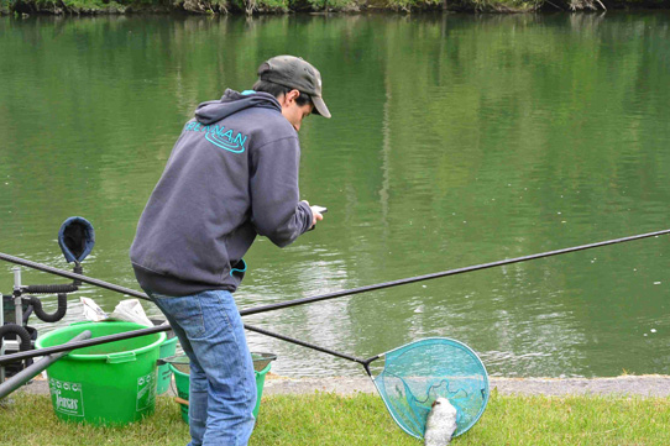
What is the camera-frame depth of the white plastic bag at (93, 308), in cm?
394.8
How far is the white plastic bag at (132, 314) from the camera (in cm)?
389.6
